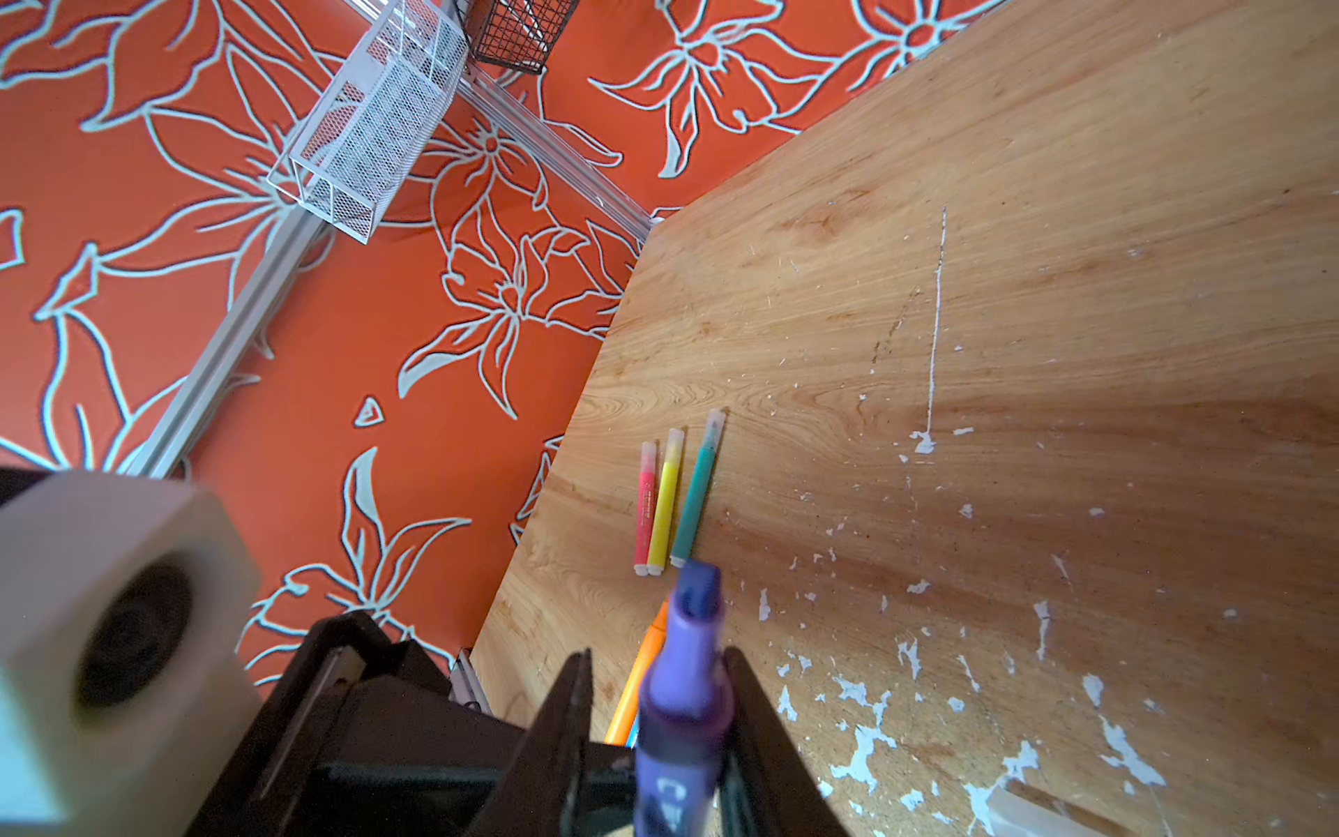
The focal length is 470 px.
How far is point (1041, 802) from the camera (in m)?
0.179
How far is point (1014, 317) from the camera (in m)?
0.266
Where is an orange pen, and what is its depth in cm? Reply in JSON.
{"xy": [621, 730], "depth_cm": 35.6}
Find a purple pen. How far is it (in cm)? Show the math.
Pixel: (685, 690)
Edges: (640, 697), (733, 704)
Size in the image = √((733 − 640)² + (704 − 697)²) = 93 px
Real size ≈ 1.5 cm
Depth = focal length × real size ÷ size in the image = 470 × 1.5 ÷ 93 = 7.6 cm
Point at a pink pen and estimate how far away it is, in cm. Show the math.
Pixel: (648, 446)
Edges: (642, 575), (650, 441)
Size in the image = √((650 − 642)² + (575 − 441)²) = 134 px
Real size ≈ 13.5 cm
Depth = focal length × real size ÷ size in the image = 470 × 13.5 ÷ 134 = 47.4 cm
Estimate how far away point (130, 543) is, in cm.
6.4
